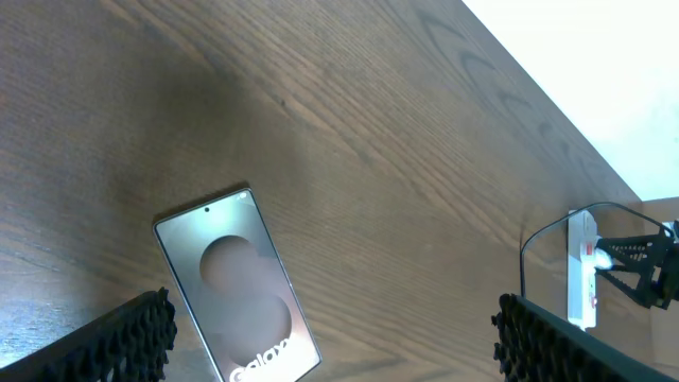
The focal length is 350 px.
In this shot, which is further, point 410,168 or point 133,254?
point 410,168

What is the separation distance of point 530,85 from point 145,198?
2.164 ft

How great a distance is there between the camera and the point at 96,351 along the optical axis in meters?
0.069

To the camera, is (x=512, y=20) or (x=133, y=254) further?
(x=512, y=20)

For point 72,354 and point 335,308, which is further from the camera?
point 335,308

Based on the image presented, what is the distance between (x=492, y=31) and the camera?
22.64 inches

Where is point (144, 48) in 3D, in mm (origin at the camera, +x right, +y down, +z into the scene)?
(-150, -108, 259)

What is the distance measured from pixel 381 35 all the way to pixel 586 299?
546 mm

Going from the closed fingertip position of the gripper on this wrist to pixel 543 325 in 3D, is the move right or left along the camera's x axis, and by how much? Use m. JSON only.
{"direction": "right", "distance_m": 0.047}

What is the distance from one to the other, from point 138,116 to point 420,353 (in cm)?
35.2

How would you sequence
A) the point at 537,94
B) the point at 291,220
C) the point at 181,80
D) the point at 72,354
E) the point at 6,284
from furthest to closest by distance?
the point at 537,94, the point at 291,220, the point at 181,80, the point at 6,284, the point at 72,354

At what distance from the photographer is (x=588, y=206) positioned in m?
0.704

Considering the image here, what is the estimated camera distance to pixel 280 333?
0.279 m

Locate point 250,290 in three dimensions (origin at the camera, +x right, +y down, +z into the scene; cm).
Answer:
(-7.3, 7.9, 27.7)

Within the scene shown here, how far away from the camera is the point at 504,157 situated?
54.1 cm

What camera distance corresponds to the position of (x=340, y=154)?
1.153ft

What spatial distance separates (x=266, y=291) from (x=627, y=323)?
33.20 inches

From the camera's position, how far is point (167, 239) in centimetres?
24.2

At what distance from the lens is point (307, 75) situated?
1.124 feet

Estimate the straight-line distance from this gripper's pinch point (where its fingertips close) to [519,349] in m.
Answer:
0.048

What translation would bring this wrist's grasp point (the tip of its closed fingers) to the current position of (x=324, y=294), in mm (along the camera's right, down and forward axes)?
(-16, 61, 221)

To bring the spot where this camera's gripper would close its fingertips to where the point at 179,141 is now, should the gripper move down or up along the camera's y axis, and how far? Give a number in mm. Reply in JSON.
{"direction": "up", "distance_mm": 72}

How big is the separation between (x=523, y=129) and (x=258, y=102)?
48.3 cm

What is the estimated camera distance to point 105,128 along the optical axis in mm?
235

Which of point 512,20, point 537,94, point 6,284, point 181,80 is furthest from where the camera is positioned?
point 537,94

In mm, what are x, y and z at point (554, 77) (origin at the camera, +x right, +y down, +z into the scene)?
(392, -210, 632)

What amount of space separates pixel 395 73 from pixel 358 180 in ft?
0.505
